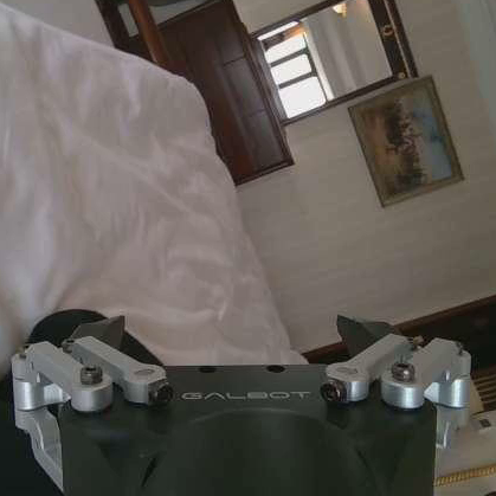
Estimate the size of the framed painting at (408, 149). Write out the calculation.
Real span ≈ 78.7 cm
Edges: (389, 90), (423, 193)
Apparent span = sqrt((423 - 389)^2 + (193 - 90)^2) = 108 px
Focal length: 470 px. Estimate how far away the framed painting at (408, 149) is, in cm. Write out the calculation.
Distance from the camera = focal length * real span / apparent span = 470 * 78.7 / 108 = 342.5 cm
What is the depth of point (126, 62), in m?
0.76
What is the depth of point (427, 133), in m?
3.28
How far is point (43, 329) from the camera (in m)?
0.33
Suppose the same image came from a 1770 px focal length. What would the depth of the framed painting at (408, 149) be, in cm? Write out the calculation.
Distance from the camera = focal length * real span / apparent span = 1770 * 78.7 / 108 = 1289.8 cm
